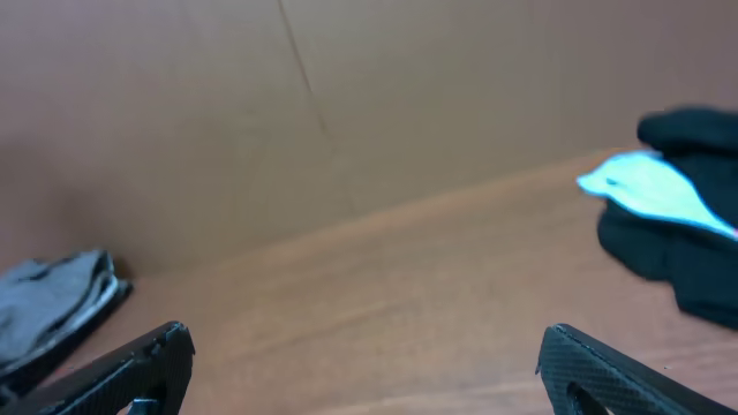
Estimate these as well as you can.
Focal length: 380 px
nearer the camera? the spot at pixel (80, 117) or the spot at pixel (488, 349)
the spot at pixel (488, 349)
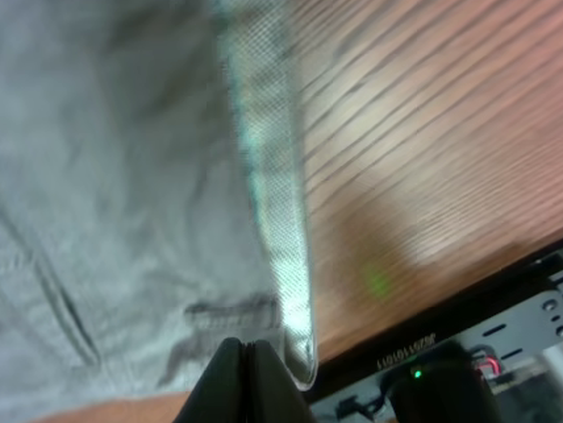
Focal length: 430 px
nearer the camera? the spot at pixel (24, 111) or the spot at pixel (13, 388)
the spot at pixel (24, 111)
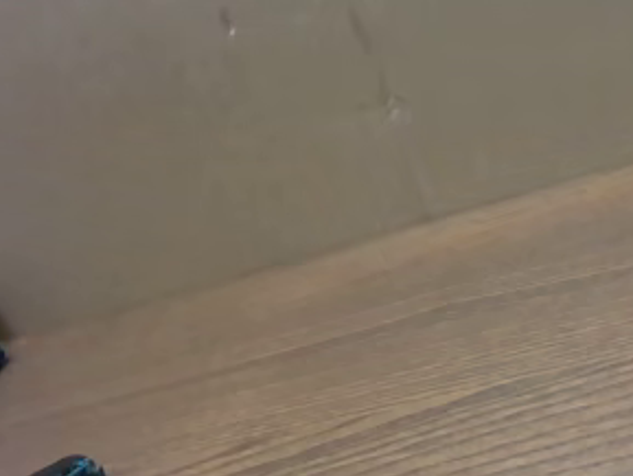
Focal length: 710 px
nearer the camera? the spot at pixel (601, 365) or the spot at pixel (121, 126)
the spot at pixel (601, 365)
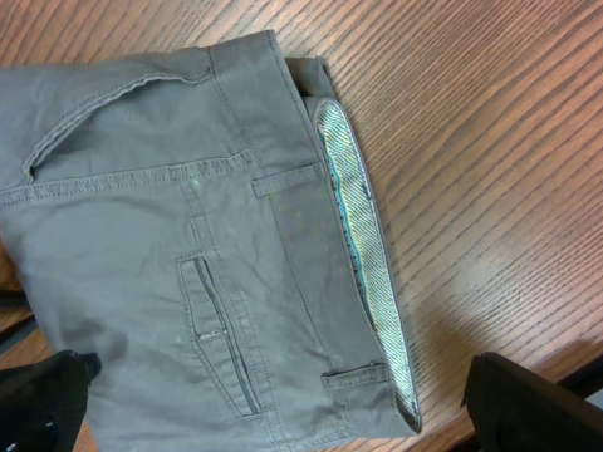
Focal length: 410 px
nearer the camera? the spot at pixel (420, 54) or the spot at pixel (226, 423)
the spot at pixel (420, 54)
